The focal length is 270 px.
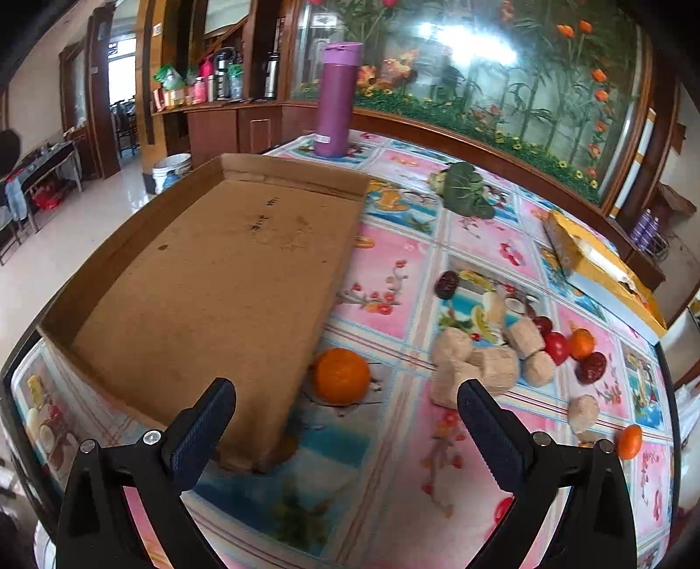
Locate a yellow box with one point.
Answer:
(599, 272)

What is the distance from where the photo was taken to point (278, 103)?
1.091 m

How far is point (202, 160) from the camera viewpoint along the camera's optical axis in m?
1.315

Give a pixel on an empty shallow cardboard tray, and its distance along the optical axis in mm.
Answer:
[210,280], 193 mm

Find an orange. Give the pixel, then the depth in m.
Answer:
(342,375), 0.137 m

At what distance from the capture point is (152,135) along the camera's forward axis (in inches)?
52.67

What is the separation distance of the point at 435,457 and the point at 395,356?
0.073 m

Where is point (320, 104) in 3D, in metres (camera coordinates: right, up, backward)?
(-0.042, 0.332, -0.361)

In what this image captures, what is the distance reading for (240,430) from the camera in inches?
5.00

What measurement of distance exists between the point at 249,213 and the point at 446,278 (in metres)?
0.206

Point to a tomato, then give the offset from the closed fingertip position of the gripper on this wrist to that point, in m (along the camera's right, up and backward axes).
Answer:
(556, 346), offset (0.173, -0.001, -0.041)

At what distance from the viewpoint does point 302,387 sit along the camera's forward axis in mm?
153

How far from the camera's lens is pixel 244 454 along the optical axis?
119 millimetres

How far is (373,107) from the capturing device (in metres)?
1.035

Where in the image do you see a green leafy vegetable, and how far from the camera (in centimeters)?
(466, 190), 33.0 centimeters

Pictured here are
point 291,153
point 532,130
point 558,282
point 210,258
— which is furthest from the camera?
point 532,130

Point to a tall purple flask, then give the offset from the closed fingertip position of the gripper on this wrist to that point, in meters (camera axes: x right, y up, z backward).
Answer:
(334,100), offset (-0.019, 0.366, -0.220)

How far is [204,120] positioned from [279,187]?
4.572 ft

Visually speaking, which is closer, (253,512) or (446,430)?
(253,512)

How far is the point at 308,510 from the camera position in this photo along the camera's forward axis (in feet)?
0.348

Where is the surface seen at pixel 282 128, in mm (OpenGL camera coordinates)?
(-346, 946, -1210)

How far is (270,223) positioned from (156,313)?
141 mm
